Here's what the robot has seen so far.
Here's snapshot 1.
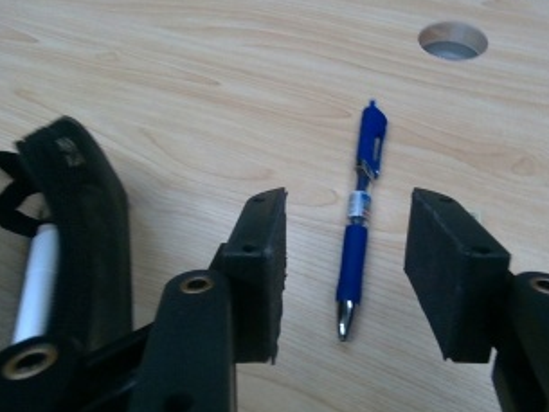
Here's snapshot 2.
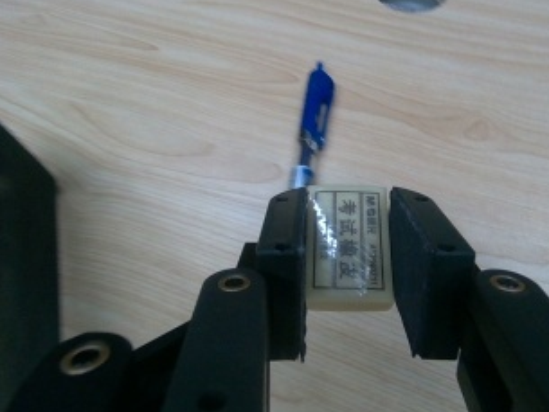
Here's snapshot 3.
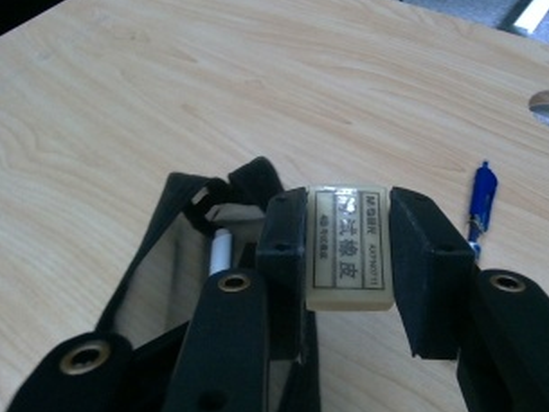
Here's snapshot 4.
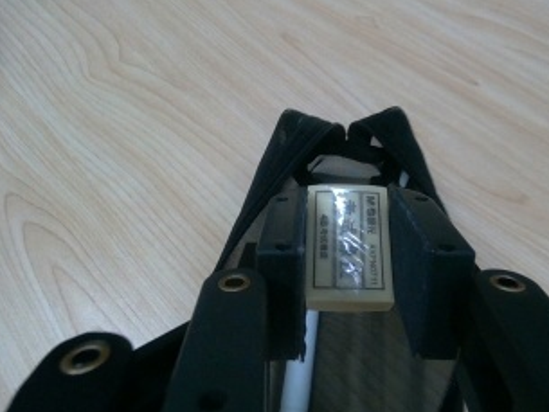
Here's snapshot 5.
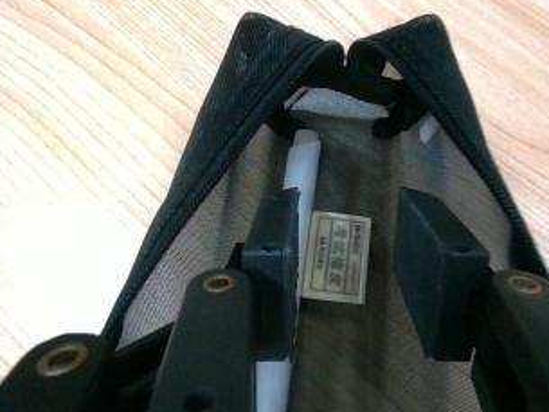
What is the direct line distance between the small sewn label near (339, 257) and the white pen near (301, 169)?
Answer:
The distance is about 3.7 centimeters.
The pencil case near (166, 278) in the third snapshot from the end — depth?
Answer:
Roughly 26.6 centimeters from the viewpoint.
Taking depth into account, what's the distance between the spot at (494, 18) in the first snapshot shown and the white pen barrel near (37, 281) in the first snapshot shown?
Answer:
Estimated: 34.6 centimeters.
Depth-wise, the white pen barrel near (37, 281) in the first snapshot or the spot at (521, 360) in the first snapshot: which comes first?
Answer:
The spot at (521, 360) in the first snapshot is closest.
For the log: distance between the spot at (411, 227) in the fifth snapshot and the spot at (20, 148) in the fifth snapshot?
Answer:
The distance is about 16.9 centimeters.
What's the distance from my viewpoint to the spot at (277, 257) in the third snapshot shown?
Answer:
I'd estimate 7.5 centimeters.
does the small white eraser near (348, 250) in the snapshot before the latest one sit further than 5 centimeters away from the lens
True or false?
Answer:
true
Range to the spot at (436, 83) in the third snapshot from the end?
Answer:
Close to 33.8 centimeters.
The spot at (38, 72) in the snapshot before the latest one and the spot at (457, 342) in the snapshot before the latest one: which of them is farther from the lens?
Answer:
The spot at (38, 72) in the snapshot before the latest one is more distant.
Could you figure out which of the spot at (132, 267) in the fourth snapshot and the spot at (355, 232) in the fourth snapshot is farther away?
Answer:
The farther one is the spot at (132, 267) in the fourth snapshot.
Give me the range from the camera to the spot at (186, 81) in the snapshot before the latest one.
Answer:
Estimated at 29.6 centimeters.
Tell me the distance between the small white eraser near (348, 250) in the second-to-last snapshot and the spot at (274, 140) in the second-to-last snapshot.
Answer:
Just about 10.2 centimeters.
